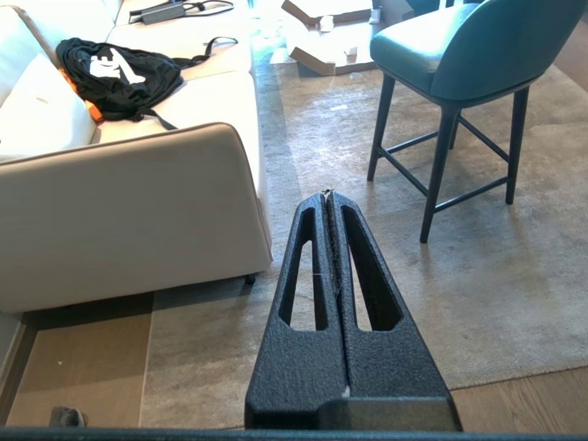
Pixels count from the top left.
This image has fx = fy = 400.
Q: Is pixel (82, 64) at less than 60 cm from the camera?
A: no
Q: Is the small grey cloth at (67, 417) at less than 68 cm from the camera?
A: no
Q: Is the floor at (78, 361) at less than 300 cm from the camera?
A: yes
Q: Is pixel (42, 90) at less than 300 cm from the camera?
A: yes
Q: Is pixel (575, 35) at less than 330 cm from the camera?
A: yes
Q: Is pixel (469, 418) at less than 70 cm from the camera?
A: no
